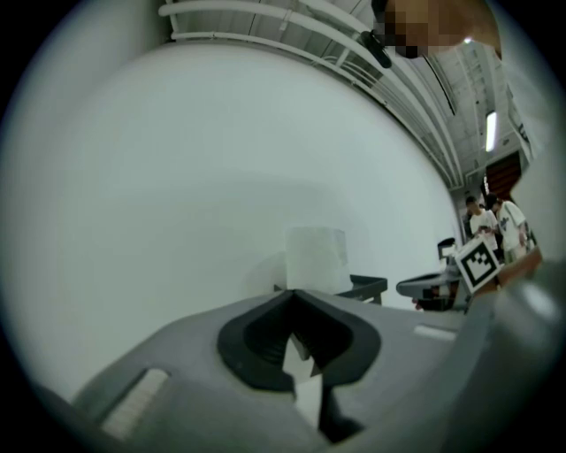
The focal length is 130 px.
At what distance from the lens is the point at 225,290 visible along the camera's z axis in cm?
21.7

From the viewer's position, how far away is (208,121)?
0.280 metres

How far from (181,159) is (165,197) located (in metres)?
0.096

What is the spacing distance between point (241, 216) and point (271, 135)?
25.7 cm

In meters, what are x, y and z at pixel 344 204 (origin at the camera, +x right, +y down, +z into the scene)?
(0.170, -0.058, 0.380)

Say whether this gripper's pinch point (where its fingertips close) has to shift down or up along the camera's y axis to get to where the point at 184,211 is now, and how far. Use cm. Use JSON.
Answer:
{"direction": "up", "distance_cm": 7.9}

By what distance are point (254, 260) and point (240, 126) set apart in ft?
1.160

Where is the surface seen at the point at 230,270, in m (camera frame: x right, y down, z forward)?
(-0.106, 0.086, 0.230)

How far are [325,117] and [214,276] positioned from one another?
27.39 inches

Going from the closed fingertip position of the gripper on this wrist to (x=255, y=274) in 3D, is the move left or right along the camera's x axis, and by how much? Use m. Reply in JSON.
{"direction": "left", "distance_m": 0.071}

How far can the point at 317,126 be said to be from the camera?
441 mm

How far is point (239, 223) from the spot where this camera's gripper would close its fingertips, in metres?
0.188

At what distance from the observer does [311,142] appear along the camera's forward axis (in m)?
0.396

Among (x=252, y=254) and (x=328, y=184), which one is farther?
(x=328, y=184)

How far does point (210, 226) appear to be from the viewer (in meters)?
0.234

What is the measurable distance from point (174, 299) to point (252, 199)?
24.9cm

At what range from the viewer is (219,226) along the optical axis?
24.1 cm

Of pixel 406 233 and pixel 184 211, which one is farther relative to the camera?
pixel 406 233

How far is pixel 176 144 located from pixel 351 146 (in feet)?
2.009

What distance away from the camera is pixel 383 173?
541mm

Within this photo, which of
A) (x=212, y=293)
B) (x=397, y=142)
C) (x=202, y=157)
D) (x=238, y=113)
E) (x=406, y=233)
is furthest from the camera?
(x=397, y=142)

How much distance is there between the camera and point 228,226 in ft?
0.811

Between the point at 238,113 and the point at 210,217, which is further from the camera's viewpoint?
the point at 238,113

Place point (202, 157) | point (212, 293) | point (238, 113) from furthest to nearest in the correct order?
point (238, 113) > point (202, 157) > point (212, 293)

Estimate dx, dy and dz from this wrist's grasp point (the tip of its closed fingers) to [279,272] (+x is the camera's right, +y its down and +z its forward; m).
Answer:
(-0.024, 0.046, 0.153)

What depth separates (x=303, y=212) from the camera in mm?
317

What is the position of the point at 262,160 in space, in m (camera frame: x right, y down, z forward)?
(-0.063, -0.158, 0.310)
